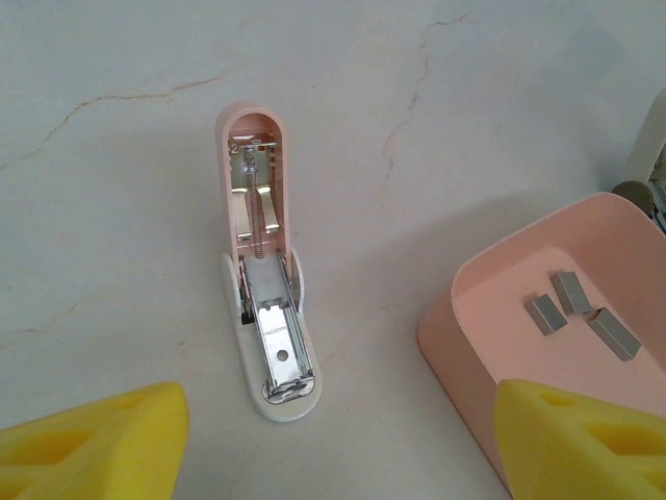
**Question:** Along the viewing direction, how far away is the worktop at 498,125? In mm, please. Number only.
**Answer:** 273

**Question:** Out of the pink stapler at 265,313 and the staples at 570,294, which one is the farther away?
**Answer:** staples

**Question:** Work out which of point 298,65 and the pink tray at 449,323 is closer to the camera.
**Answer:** pink tray at 449,323

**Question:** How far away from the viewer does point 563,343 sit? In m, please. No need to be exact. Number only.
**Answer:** 0.20

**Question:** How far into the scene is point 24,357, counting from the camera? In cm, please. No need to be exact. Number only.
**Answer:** 14

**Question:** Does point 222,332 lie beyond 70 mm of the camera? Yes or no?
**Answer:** Yes.

